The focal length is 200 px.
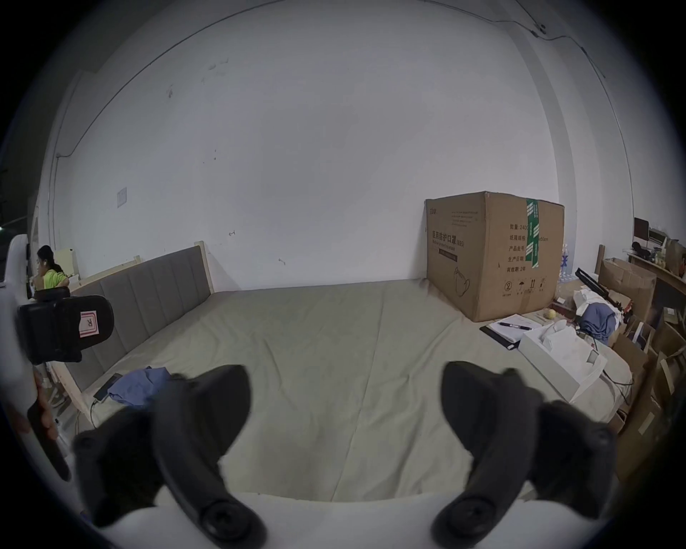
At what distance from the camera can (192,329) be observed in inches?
29.95

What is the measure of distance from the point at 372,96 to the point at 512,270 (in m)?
1.24

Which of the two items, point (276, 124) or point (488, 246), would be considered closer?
point (488, 246)

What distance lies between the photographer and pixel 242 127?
39.40 inches

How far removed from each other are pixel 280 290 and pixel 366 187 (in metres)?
0.82

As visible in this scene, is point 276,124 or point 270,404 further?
point 276,124

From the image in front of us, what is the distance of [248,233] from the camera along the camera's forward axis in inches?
47.37

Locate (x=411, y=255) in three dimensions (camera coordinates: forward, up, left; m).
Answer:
(1.227, 0.121, -0.432)

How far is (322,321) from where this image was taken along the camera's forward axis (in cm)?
81.1

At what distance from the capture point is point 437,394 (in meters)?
0.40

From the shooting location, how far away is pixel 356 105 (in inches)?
37.93

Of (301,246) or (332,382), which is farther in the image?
(301,246)

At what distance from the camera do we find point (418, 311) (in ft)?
2.68

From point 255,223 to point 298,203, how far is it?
309mm

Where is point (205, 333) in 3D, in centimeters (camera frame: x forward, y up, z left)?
(73.0, -25.2, 59.0)

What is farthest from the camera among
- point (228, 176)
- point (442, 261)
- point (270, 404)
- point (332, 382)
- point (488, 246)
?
point (228, 176)

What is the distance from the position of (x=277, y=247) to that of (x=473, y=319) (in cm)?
113.1

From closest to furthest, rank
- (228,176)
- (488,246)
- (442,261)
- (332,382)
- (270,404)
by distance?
(270,404), (332,382), (488,246), (442,261), (228,176)

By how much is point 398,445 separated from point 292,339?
1.654ft

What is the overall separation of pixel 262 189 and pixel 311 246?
0.48m

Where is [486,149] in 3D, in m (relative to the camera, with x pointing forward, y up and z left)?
(0.982, 0.855, -0.977)

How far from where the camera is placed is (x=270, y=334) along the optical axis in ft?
2.40

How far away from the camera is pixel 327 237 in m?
1.21
